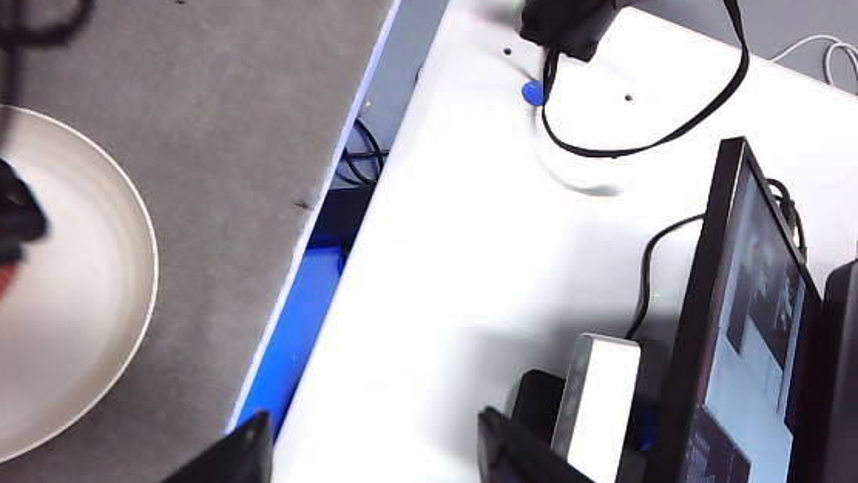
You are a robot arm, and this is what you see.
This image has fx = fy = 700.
Q: How much more must the gripper move forward for its fingers to be level with the plate @ (42, 338)?
A. 0.489 m B. 0.224 m
A: B
Q: How far does the arm still need to advance before the fingertips are even with the monitor @ (743, 368)?
A. 0.187 m B. 0.355 m
A: A
Q: You're trying to reach the monitor @ (743, 368). Move left or right?
A. left B. right
A: B
Q: is the plate @ (42, 338) more right than the gripper fingers
A. No B. Yes
A: A
